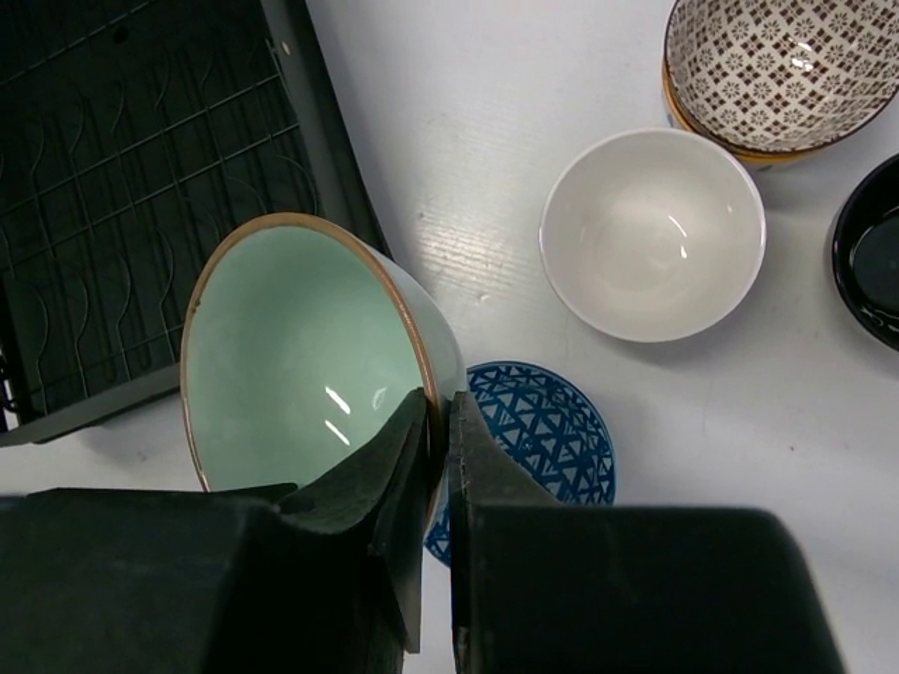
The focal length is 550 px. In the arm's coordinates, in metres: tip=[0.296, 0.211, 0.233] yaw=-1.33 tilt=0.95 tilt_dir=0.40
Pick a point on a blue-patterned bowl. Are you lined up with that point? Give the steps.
Blue-patterned bowl: at (541, 420)
Spot straight below the gripper: (440, 402)
Gap right in the picture ≈ 0.012 m
Gap up in the picture ≈ -0.021 m
Picture right, in the arm's axes = (cos(yaw), sin(yaw)) = (cos(-1.33), sin(-1.33)) = (0.238, -0.971)
Picture up, in the arm's axes = (-sin(yaw), cos(yaw)) = (0.971, 0.238)
Move = gap right × picture right + gap up × picture up = 0.012 × (0.238, -0.971) + (-0.021) × (0.971, 0.238) = (-0.018, -0.017) m
New position = tip + move = (0.296, 0.211) + (-0.018, -0.017) = (0.278, 0.194) m
Distance to move = √((-0.018)² + (-0.017)²) = 0.025 m
Lined up (within 0.02 m)? 0.025 ≥ 0.02, so no
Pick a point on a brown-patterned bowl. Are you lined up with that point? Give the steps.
Brown-patterned bowl: at (778, 76)
Spot straight below the gripper: (440, 402)
Gap right in the picture ≈ 0.151 m
Gap up in the picture ≈ 0.180 m
Picture right, in the arm's axes = (cos(yaw), sin(yaw)) = (cos(-1.33), sin(-1.33)) = (0.238, -0.971)
Picture up, in the arm's axes = (-sin(yaw), cos(yaw)) = (0.971, 0.238)
Move = gap right × picture right + gap up × picture up = 0.151 × (0.238, -0.971) + 0.180 × (0.971, 0.238) = (0.211, -0.104) m
New position = tip + move = (0.296, 0.211) + (0.211, -0.104) = (0.507, 0.107) m
Distance to move = √(0.211² + (-0.104)²) = 0.235 m
Lined up (within 0.02 m)? 0.235 ≥ 0.02, so no
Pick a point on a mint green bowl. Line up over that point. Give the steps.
Mint green bowl: at (311, 333)
Spot straight below the gripper: (440, 402)
Gap right in the picture ≈ -0.060 m
Gap up in the picture ≈ 0.021 m
Picture right, in the arm's axes = (cos(yaw), sin(yaw)) = (cos(-1.33), sin(-1.33)) = (0.238, -0.971)
Picture up, in the arm's axes = (-sin(yaw), cos(yaw)) = (0.971, 0.238)
Move = gap right × picture right + gap up × picture up = -0.060 × (0.238, -0.971) + 0.021 × (0.971, 0.238) = (0.006, 0.063) m
New position = tip + move = (0.296, 0.211) + (0.006, 0.063) = (0.302, 0.274) m
Distance to move = √(0.006² + 0.063²) = 0.063 m
Lined up to begin with (within 0.02 m)? 0.063 ≥ 0.02, so no
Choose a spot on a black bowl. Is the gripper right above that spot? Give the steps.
Black bowl: at (865, 238)
Spot straight below the gripper: (440, 402)
Gap right in the picture ≈ 0.196 m
Gap up in the picture ≈ 0.083 m
Picture right, in the arm's axes = (cos(yaw), sin(yaw)) = (cos(-1.33), sin(-1.33)) = (0.238, -0.971)
Picture up, in the arm's axes = (-sin(yaw), cos(yaw)) = (0.971, 0.238)
Move = gap right × picture right + gap up × picture up = 0.196 × (0.238, -0.971) + 0.083 × (0.971, 0.238) = (0.127, -0.171) m
New position = tip + move = (0.296, 0.211) + (0.127, -0.171) = (0.423, 0.040) m
Distance to move = √(0.127² + (-0.171)²) = 0.213 m
Lined up (within 0.02 m)? 0.213 ≥ 0.02, so no
